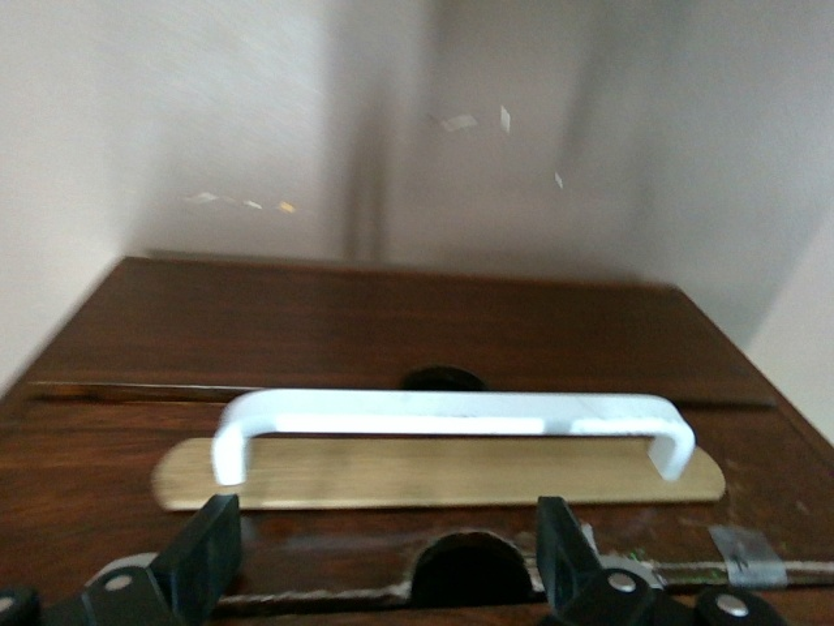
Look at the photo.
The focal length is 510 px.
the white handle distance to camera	6 inches.
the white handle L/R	Left.
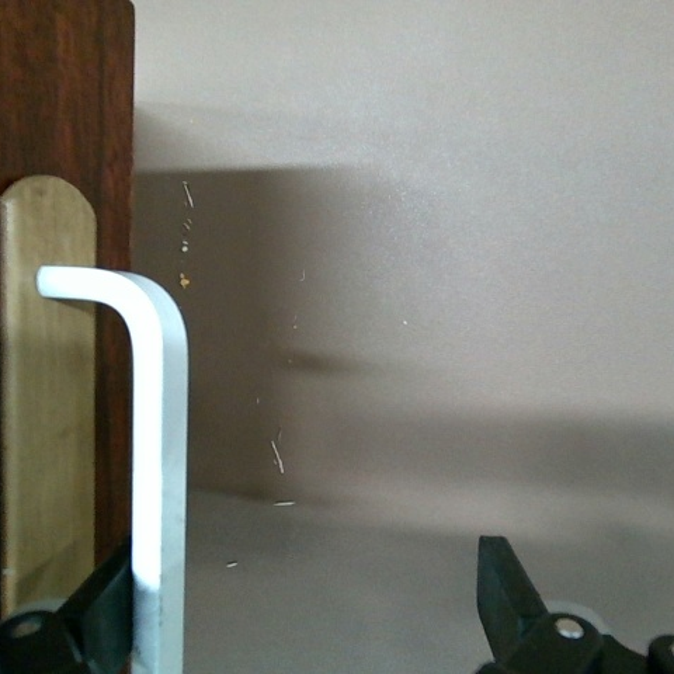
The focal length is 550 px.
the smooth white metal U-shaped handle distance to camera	5 inches.
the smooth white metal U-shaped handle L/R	Left.
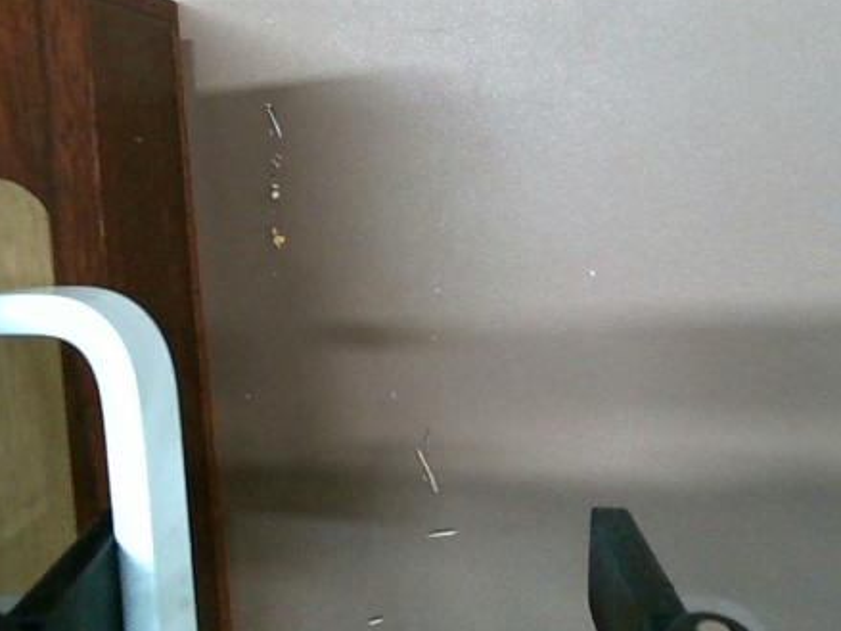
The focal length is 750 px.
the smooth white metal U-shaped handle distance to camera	5 inches.
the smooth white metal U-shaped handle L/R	Left.
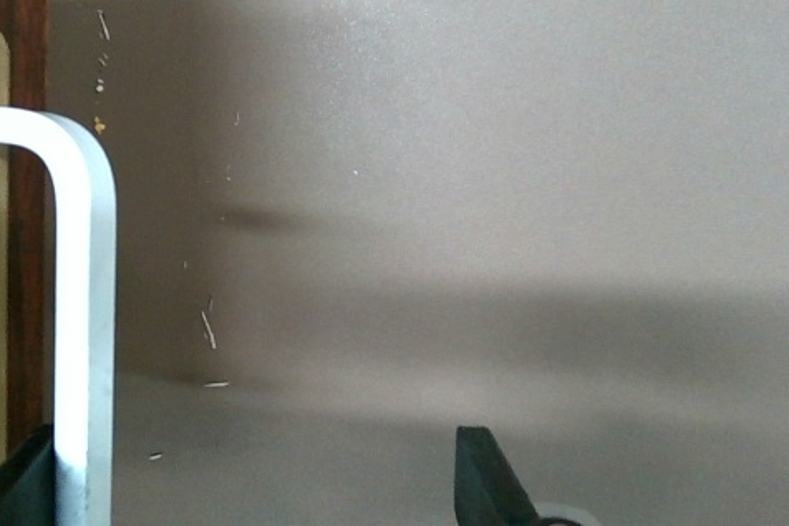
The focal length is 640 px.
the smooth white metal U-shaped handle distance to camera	5 inches.
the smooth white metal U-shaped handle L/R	Left.
